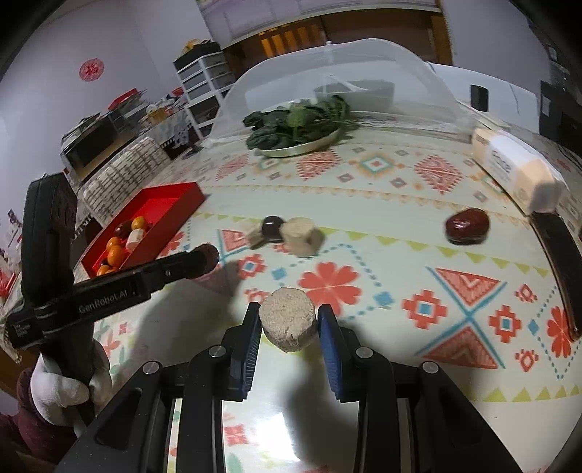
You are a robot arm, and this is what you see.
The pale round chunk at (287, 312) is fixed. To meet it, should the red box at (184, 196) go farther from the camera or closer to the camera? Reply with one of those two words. Closer
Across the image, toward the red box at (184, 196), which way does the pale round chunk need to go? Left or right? Left
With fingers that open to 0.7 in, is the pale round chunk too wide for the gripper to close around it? Yes
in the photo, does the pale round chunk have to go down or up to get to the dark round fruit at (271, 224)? Up
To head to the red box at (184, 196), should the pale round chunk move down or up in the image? Up
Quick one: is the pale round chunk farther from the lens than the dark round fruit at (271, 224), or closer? Closer
